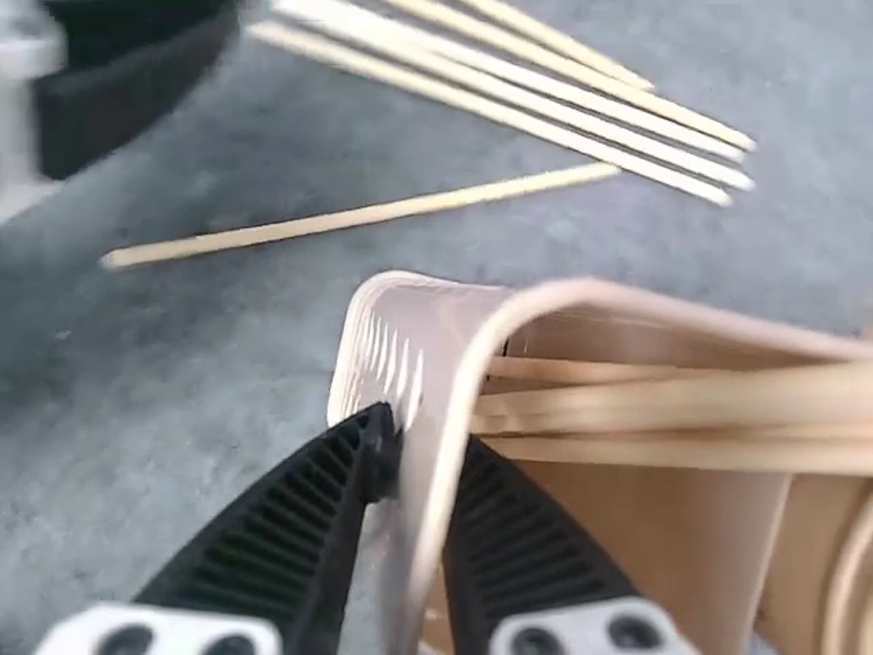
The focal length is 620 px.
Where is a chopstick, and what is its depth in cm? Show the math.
Position in the image: (298, 41)
Endpoints: (254, 25), (728, 195)
Apparent size = sqrt((728 - 254)^2 + (195 - 25)^2) = 504 px
Actual size ≈ 21.3 cm
Distance from the camera = focal length * actual size / apparent size = 620 * 21.3 / 504 = 26.2 cm
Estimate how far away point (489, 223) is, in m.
0.260
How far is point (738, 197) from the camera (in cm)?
28.3
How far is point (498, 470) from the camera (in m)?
0.111
